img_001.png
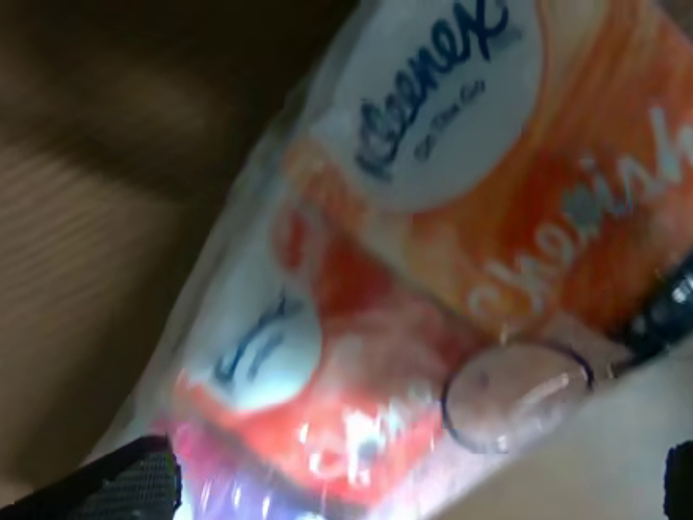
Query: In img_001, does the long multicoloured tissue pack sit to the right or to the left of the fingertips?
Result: Right
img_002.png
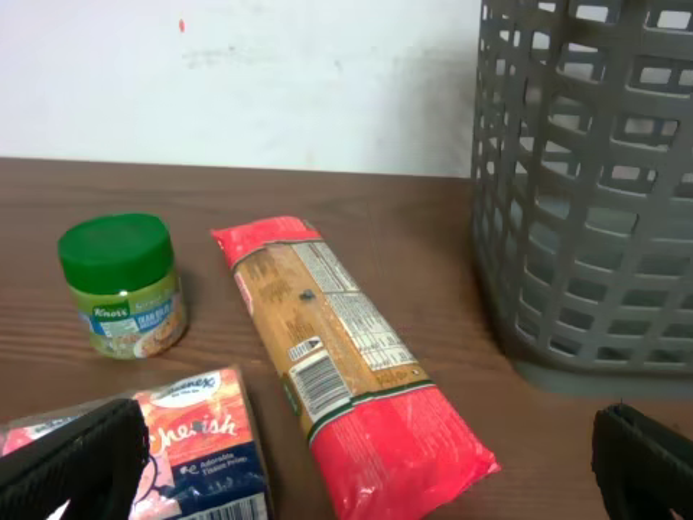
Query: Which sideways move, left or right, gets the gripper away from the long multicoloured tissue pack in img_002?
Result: Right
